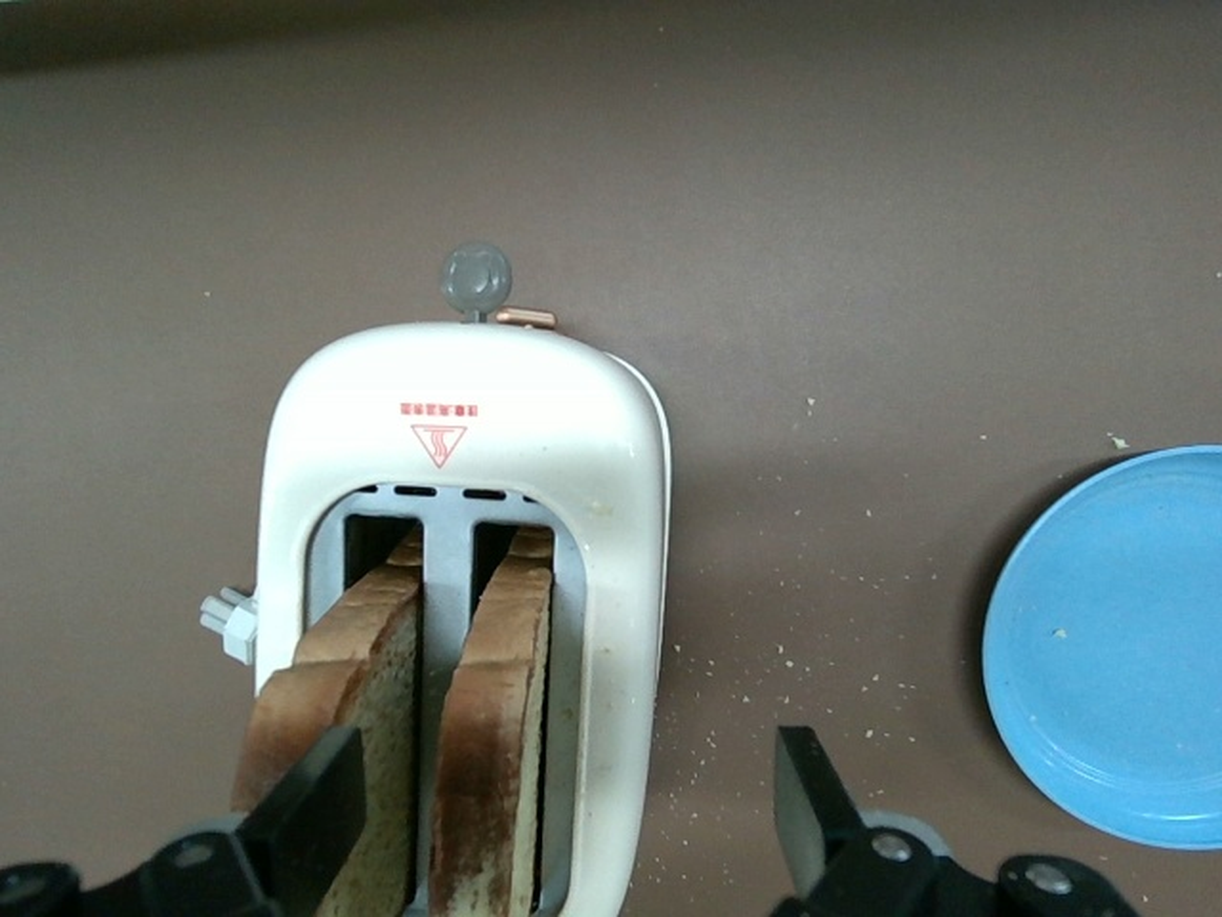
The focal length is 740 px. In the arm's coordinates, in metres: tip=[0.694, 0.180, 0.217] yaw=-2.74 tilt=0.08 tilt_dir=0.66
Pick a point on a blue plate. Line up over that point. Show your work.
Blue plate: pixel (1104, 610)
Where the gripper would land: (598, 650)
Error right in the image ≈ 0.238 m
Error up in the image ≈ -0.037 m, after correcting for the viewing angle (in raw pixels, the point is above the landing spot)
Image right, in the arm's axes = (cos(yaw), sin(yaw)) = (cos(-2.74), sin(-2.74)) = (-0.920, -0.391)
Image up, in the arm's axes = (-sin(yaw), cos(yaw)) = (0.391, -0.920)
Move = error right · image right + error up · image up = 0.238 · (-0.920, -0.391) + (-0.037) · (0.391, -0.920) = (-0.233, -0.059) m
Target = tip + move = (0.694, 0.180) + (-0.233, -0.059) = (0.461, 0.121) m
Length of the move = √((-0.233)² + (-0.059)²) = 0.240 m
Already lined up (within 0.02 m)? 0.240 ≥ 0.02, so no
